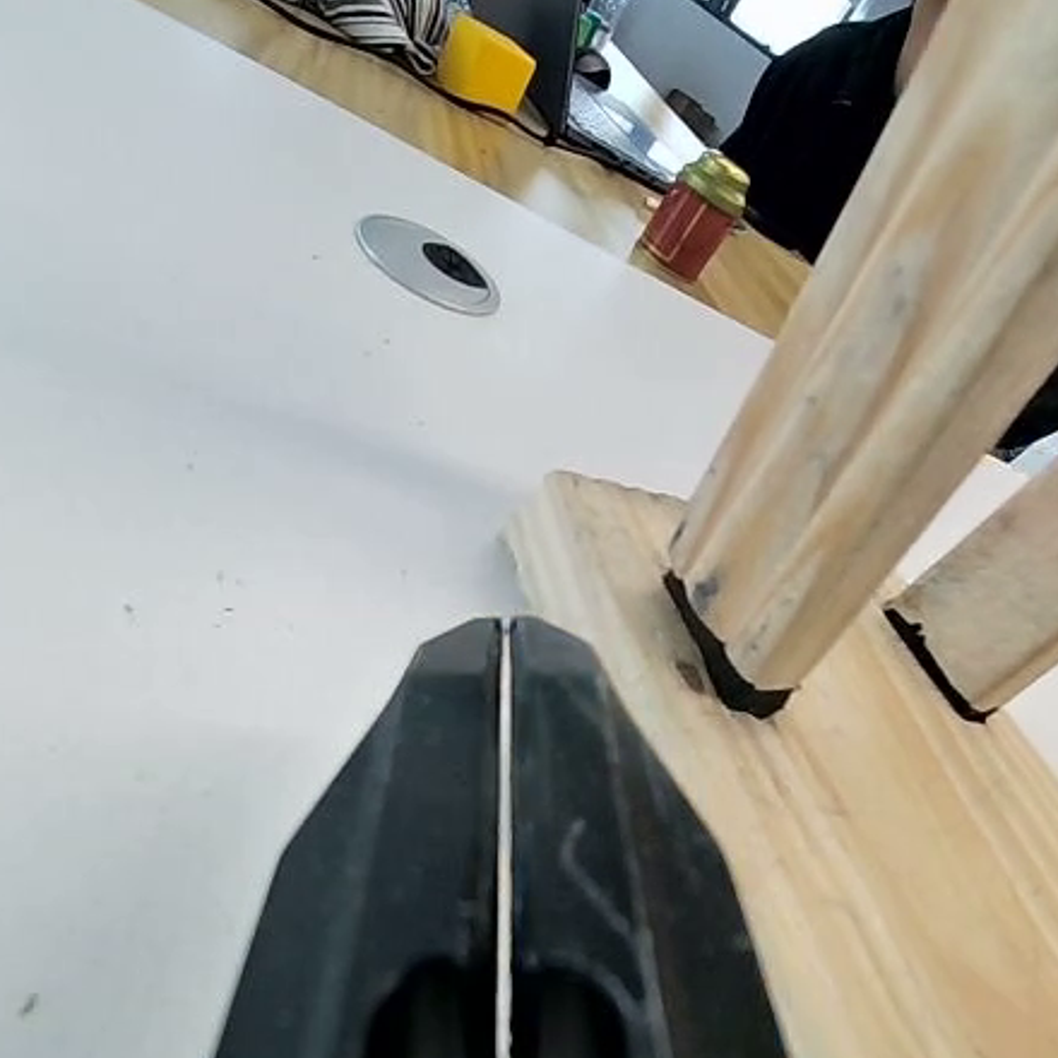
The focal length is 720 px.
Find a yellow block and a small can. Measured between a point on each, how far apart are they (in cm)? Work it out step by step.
Yellow block: pixel (491, 61), depth ≈ 52.9 cm
Small can: pixel (688, 186), depth ≈ 49.6 cm
Offset in the image plane ≈ 17.2 cm
Depth offset = 52.9 - 49.6 = 3.3 cm
Total distance = sqrt(offset in the image plane^2 + depth offset^2) = sqrt(17.2^2 + 3.3^2) = 17.5 cm
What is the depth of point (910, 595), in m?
0.207
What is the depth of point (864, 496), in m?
0.128
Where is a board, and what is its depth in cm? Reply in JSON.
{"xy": [852, 898], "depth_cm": 12.0}
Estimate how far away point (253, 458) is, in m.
0.170
